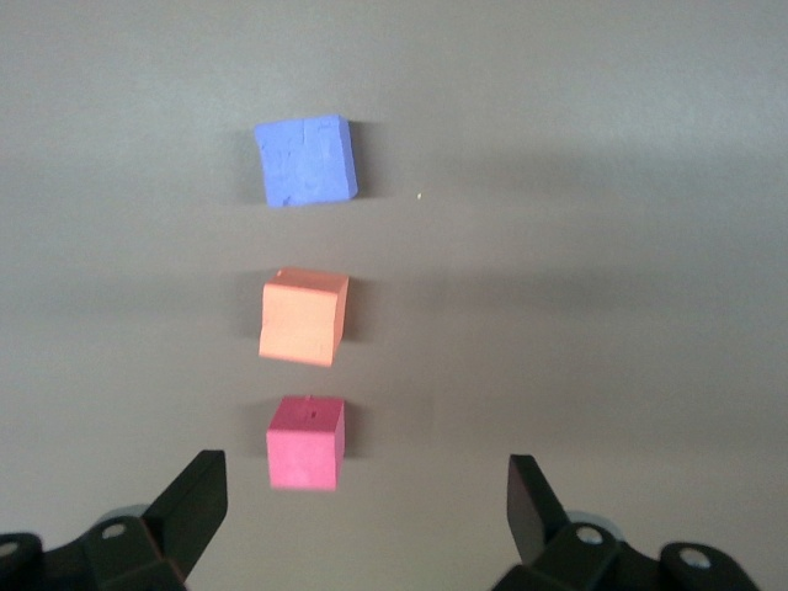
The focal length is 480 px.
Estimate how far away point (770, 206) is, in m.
0.40
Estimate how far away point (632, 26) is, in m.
0.36
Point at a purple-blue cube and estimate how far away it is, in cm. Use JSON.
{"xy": [305, 161], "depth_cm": 34.1}
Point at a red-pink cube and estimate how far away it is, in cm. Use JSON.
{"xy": [305, 445], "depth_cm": 41.5}
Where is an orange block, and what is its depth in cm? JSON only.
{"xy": [302, 318], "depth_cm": 37.2}
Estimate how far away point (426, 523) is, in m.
0.51
